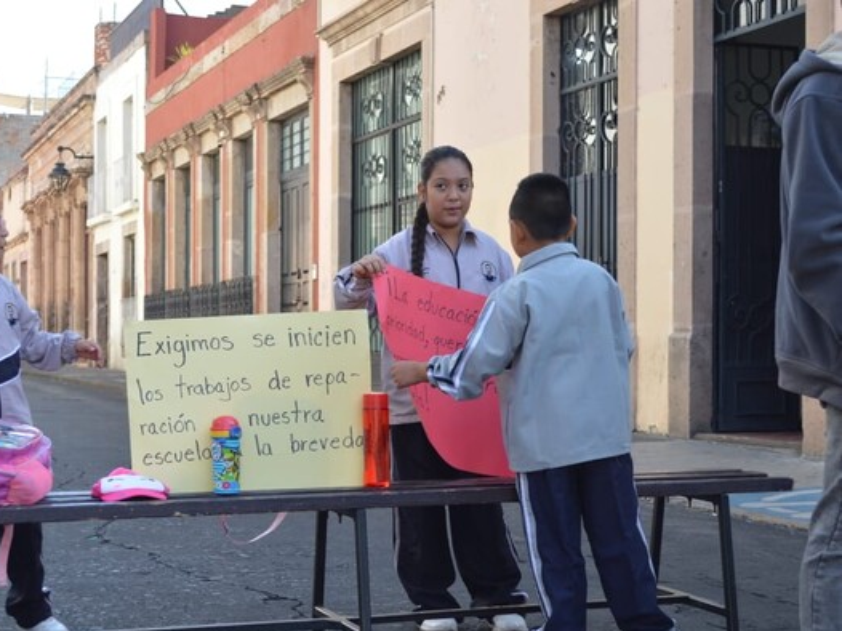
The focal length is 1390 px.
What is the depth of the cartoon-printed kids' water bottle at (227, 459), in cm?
439.1
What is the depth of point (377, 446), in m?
4.617
